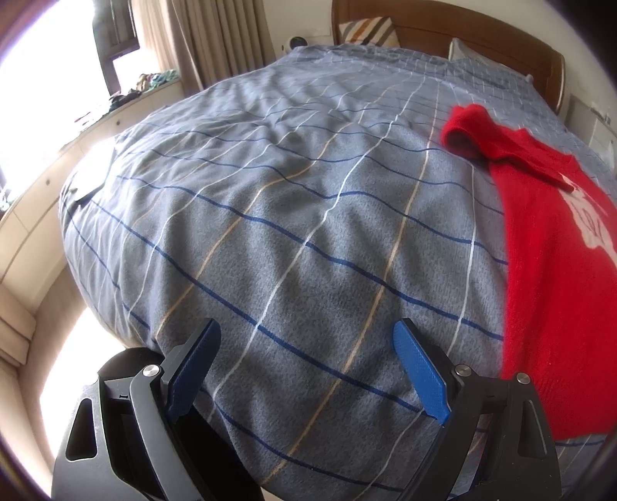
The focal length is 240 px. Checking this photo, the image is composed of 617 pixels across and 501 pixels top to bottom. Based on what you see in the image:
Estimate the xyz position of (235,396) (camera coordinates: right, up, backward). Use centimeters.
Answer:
(-3.5, -7.0, -10.1)

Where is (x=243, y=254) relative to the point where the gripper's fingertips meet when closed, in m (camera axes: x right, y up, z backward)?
(-0.035, 0.036, -0.002)

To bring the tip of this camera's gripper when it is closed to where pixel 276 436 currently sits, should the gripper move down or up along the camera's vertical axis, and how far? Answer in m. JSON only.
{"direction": "down", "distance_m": 0.053}

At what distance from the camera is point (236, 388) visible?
4.05 inches

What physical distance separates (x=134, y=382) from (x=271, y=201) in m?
0.13

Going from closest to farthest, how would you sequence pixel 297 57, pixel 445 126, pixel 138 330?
pixel 138 330, pixel 445 126, pixel 297 57

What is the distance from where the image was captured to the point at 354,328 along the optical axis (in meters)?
0.11

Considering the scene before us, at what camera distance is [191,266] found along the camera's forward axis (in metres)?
0.13

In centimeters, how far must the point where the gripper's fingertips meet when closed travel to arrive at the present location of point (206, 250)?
7.2

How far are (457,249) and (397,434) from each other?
0.11 m

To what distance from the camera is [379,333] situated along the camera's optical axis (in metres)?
0.11

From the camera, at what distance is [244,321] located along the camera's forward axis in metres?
0.12

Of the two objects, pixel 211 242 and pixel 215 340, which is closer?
pixel 215 340

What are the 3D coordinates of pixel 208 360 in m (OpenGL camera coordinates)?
(-0.043, -0.046, -0.091)

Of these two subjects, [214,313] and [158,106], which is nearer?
[214,313]

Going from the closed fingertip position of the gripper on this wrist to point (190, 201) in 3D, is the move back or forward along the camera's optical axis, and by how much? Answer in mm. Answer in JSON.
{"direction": "forward", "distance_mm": 32}

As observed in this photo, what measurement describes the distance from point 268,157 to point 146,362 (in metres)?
0.19

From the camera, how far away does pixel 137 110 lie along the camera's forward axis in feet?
3.50

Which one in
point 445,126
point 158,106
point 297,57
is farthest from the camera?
point 158,106

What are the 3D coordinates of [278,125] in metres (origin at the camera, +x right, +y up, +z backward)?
(-0.032, 0.160, -0.257)

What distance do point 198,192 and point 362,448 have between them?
201 millimetres

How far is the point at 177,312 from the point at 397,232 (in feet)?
0.44

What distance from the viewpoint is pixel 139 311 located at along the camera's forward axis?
129 mm

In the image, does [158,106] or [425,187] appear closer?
[425,187]

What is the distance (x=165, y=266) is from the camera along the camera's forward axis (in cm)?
13.2

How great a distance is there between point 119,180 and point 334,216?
0.30m

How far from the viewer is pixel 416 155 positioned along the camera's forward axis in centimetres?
19.2
